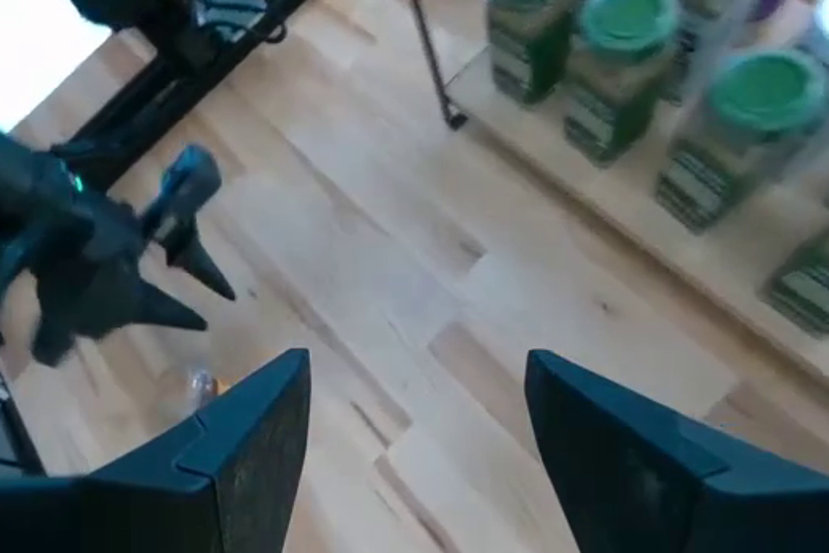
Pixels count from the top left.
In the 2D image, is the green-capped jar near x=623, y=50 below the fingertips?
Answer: No.
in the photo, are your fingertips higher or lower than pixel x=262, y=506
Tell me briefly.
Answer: In the photo, the fingertips appear higher than pixel x=262, y=506.
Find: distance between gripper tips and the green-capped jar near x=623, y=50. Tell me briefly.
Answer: Around 231 millimetres, I'd say.
